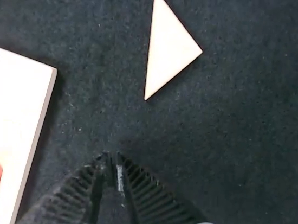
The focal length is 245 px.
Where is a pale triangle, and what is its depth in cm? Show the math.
Location: (168, 48)
Edge pixels: (148, 49), (201, 54)
Size in pixels = √((201 - 148)² + (54 - 49)²) = 53 px
Actual size ≈ 2.5 cm
Distance from the camera = focal length · actual size / size in pixels = 245 · 2.5 / 53 = 11.6 cm
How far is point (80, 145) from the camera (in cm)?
13.0
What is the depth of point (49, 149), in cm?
13.0
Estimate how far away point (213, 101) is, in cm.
12.8
